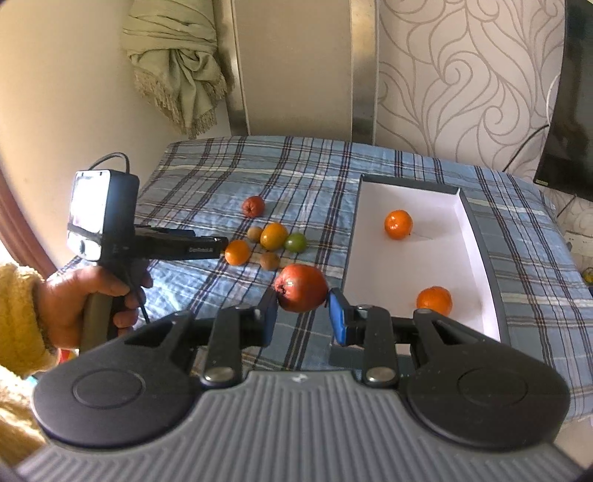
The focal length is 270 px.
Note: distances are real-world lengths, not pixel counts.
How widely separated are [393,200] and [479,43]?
0.47 metres

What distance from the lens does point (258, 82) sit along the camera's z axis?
625 mm

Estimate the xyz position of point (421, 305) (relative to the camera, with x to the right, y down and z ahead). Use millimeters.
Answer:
(123, 79, 254)

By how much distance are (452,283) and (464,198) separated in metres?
0.15

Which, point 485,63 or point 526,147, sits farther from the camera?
point 526,147

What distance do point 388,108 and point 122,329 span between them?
2.280 feet

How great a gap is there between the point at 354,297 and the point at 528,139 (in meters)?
0.67

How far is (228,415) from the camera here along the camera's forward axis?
43mm

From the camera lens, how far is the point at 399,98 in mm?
596

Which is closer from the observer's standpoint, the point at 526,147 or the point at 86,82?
the point at 86,82

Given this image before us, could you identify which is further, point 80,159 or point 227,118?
point 227,118

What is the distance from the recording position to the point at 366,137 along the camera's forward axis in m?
0.63

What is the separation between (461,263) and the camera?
12.57 inches

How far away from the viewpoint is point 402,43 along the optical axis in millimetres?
503

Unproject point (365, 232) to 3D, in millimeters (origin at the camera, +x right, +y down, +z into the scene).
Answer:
(89, 6, 373)

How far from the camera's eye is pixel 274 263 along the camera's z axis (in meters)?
0.34

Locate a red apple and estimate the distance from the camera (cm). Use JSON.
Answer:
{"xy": [302, 287], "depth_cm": 13.1}

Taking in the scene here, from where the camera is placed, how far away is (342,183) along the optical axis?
489 millimetres

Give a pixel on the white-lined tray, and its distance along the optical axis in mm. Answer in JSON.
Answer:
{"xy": [431, 253], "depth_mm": 339}
